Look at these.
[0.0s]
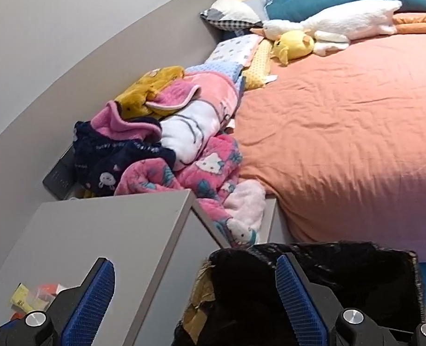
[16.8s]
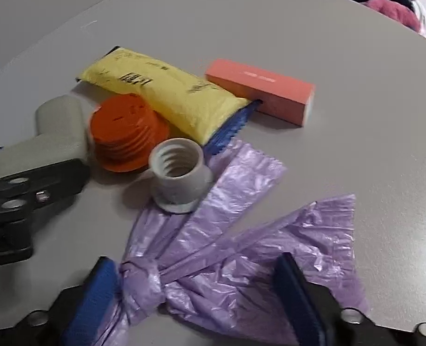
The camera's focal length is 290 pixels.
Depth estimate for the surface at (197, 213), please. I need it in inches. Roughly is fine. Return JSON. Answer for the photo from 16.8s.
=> {"value_in": 5}
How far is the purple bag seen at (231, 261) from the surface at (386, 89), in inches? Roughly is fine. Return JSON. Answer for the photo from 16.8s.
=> {"value_in": 6}
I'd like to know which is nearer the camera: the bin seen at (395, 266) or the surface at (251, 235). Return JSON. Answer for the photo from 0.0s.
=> {"value": "bin seen at (395, 266)"}
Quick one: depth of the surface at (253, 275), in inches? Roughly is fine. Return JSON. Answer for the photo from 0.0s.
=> {"value_in": 17}
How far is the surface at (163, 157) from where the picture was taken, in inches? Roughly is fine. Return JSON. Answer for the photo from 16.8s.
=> {"value_in": 5}
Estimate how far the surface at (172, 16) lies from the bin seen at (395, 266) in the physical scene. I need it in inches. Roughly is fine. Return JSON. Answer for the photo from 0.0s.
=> {"value_in": 57}
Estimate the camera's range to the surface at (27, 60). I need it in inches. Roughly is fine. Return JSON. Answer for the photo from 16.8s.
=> {"value_in": 11}
